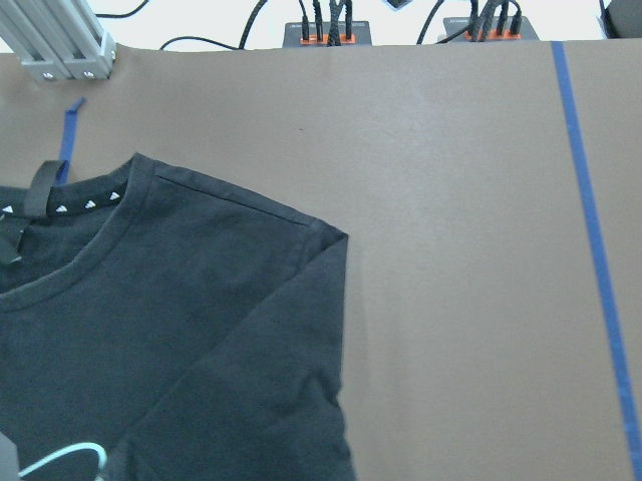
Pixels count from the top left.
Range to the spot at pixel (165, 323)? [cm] 32 centimeters.
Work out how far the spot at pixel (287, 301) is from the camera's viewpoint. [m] 0.32 meters.
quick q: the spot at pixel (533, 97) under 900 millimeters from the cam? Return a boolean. True
